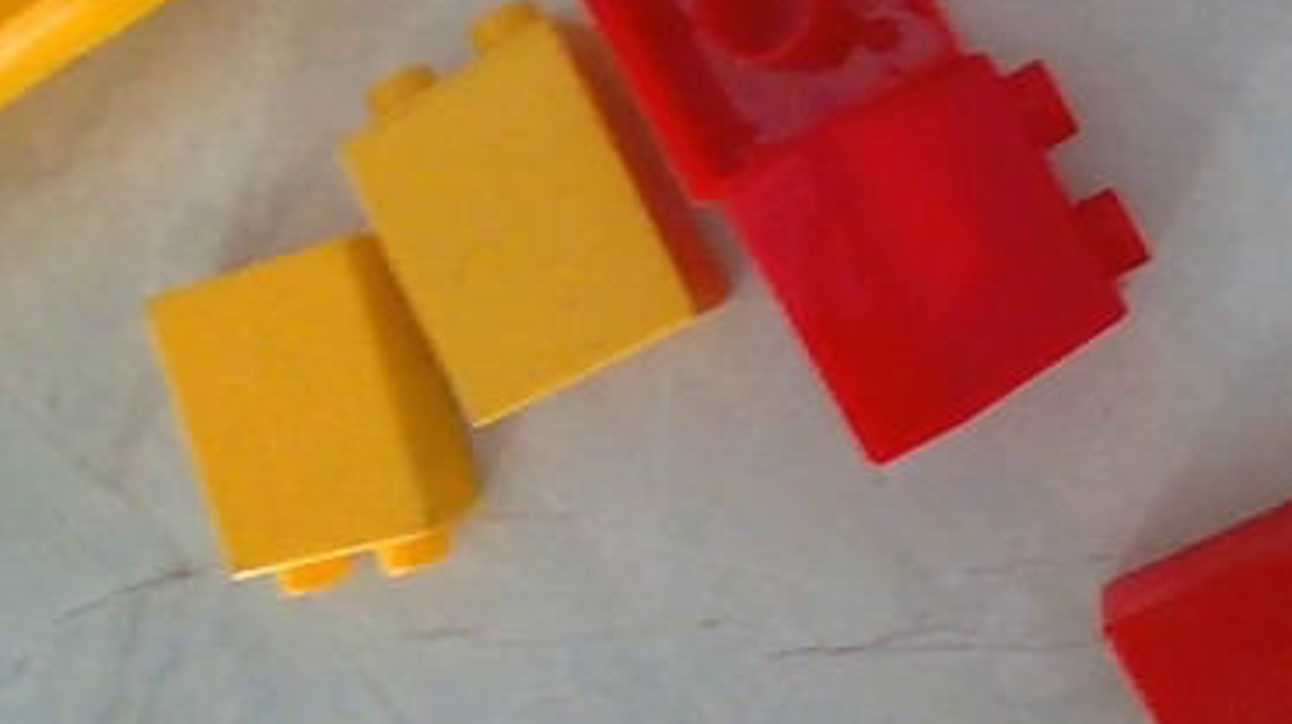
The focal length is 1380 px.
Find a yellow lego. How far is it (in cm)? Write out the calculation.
Position in the image: (544, 246)
Opposite edges: (454, 74), (604, 363)
Span in the image = √((604 - 454)² + (363 - 74)²) = 326 px
Physical span ≈ 3.8 cm
Depth = focal length × physical span / span in the image = 1380 × 3.8 / 326 = 16.1 cm
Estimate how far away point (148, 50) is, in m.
0.19
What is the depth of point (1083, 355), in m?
0.16
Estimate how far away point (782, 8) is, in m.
0.14
